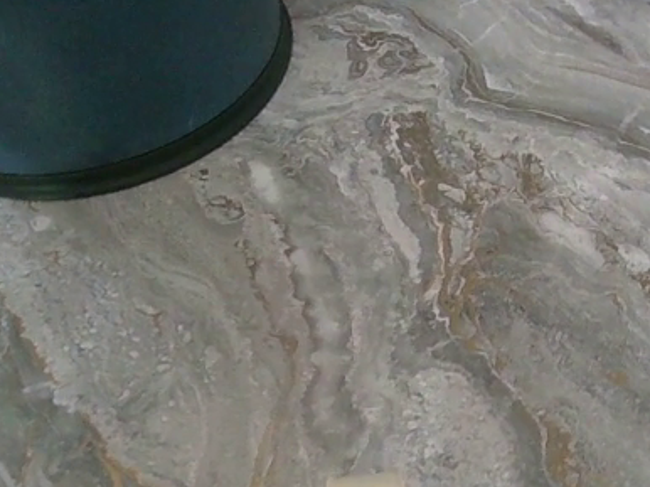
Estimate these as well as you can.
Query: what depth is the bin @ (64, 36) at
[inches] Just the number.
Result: 11.8
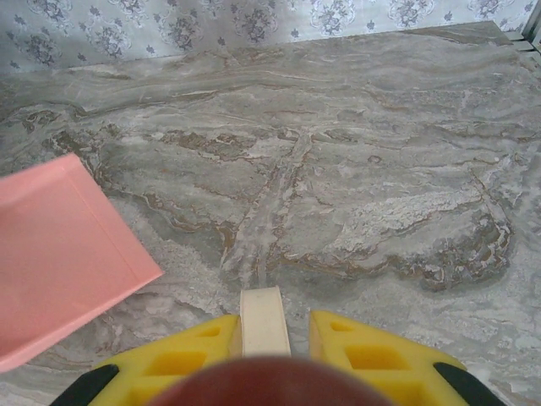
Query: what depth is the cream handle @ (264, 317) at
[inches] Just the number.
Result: 4.1
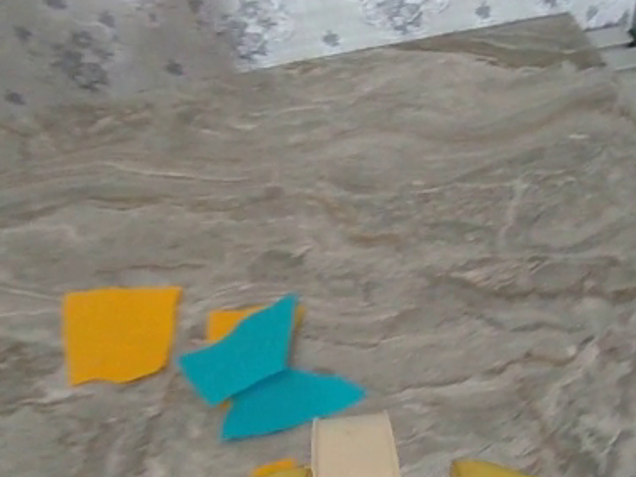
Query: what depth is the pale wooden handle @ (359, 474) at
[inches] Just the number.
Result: 3.9
